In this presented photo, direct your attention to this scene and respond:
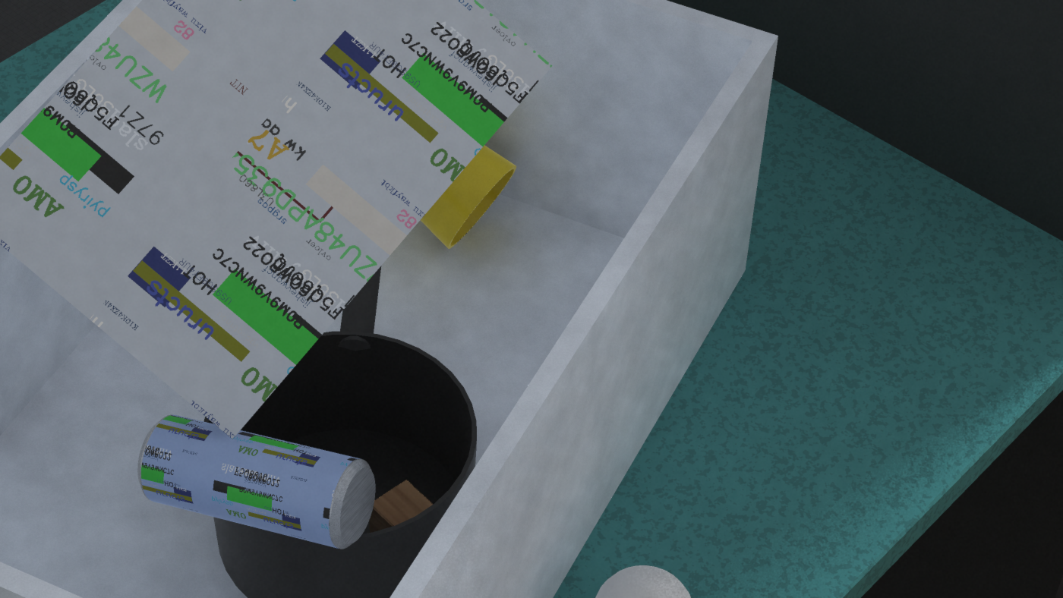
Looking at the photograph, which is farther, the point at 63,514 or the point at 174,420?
the point at 63,514

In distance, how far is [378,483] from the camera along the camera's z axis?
1.447 m

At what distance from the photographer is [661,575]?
1336 millimetres

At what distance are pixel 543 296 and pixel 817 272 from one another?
203 mm

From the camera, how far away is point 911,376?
1.537 metres

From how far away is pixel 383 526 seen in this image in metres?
1.396

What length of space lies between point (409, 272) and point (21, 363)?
28.8cm

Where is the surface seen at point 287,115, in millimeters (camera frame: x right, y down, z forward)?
(-145, -109, 1308)

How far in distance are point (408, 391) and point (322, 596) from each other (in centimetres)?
16.1

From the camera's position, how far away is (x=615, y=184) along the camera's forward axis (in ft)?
5.206

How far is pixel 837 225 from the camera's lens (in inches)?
64.58

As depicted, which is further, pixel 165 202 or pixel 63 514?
pixel 63 514

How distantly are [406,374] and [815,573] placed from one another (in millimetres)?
294

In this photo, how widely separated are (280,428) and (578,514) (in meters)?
0.215

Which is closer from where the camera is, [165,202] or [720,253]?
[165,202]

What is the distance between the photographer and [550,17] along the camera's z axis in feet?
4.947

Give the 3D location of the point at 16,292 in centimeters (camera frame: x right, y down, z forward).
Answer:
(-33.5, -0.4, 142.7)

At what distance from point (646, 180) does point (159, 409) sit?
0.380 meters

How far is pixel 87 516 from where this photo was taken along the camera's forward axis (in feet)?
4.679

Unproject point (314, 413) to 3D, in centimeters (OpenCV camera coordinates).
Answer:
(-14.5, 7.7, 146.3)

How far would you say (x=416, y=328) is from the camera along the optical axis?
1550 mm
